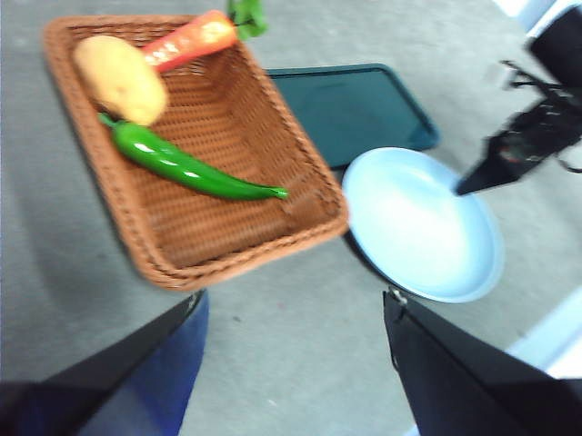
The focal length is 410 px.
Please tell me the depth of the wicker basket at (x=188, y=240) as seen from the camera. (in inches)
14.3 inches
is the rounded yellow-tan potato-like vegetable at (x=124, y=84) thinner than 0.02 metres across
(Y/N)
N
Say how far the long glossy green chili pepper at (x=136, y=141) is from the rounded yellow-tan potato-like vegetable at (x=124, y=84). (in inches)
2.0 inches
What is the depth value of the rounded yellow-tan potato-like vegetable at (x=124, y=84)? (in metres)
0.358 metres
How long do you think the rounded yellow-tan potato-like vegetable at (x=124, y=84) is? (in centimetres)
9.1 centimetres
